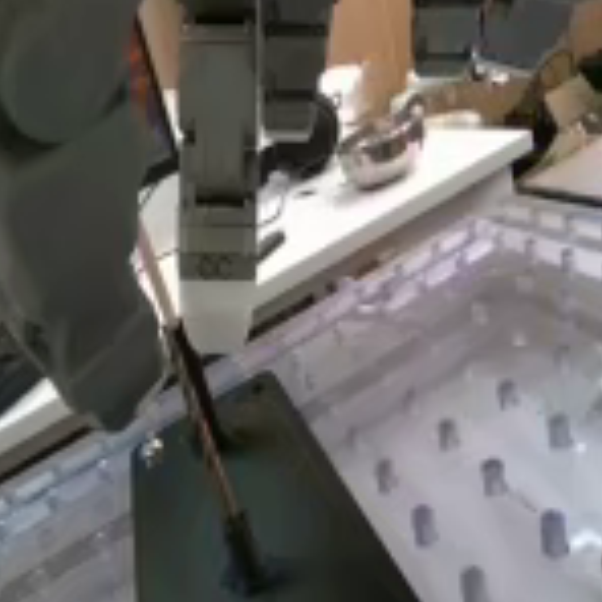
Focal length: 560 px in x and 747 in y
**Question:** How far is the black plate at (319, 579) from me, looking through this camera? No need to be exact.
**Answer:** ~15 centimetres

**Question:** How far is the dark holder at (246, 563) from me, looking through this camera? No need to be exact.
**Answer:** ~16 centimetres

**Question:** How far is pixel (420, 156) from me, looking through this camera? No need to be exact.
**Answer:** ~76 centimetres

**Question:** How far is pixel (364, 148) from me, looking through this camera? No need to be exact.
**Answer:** ~71 centimetres

